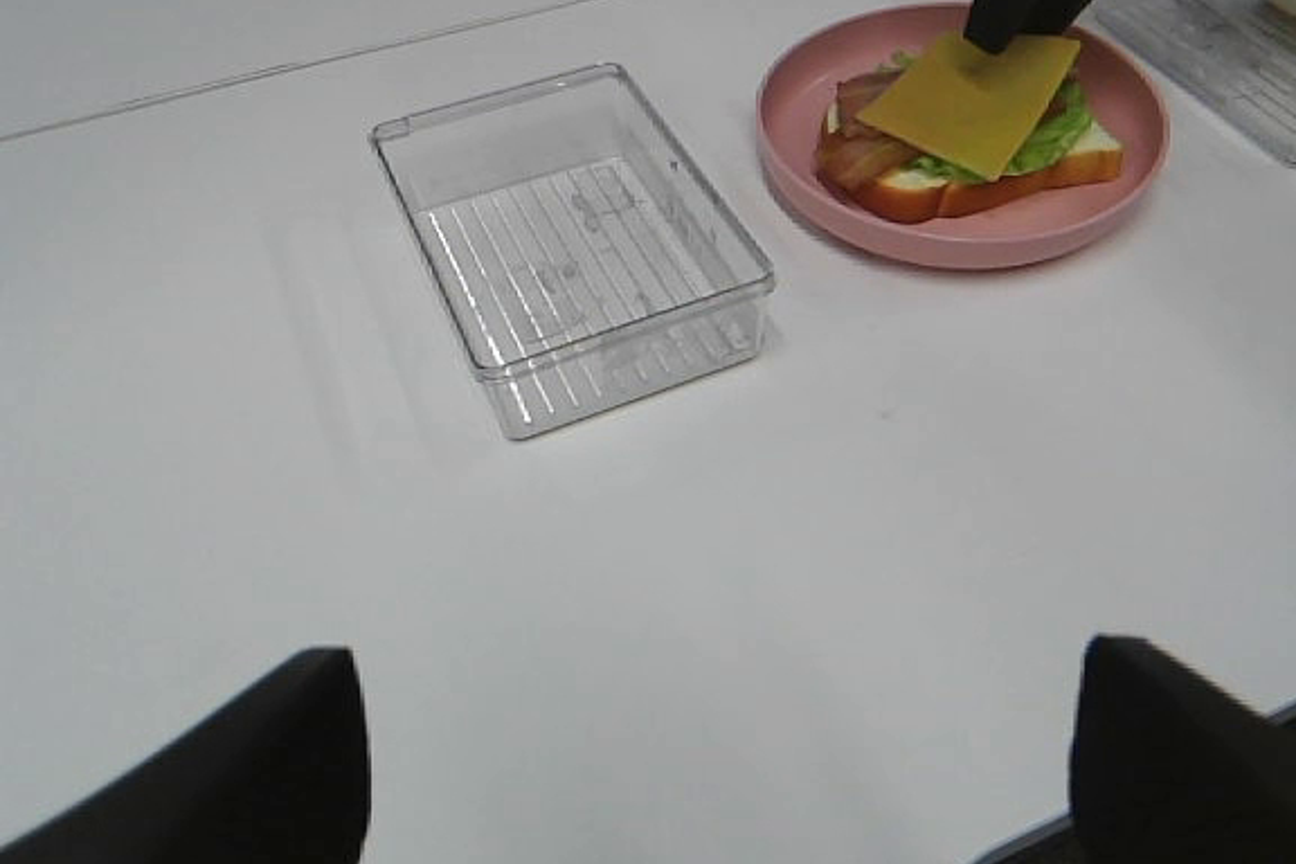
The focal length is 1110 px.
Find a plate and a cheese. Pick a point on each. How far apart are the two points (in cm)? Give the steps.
Plate: pixel (1051, 223), depth ≈ 54.9 cm
Cheese: pixel (961, 104), depth ≈ 55.7 cm
Difference across the image ≈ 7.4 cm
Depth difference = 55.7 - 54.9 = 0.8 cm
Straight-line distance = √(difference across the image² + depth difference²) = √(7.4² + 0.8²) = 7.4 cm
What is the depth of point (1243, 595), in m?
0.416
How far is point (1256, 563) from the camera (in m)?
0.425
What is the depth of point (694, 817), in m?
0.366
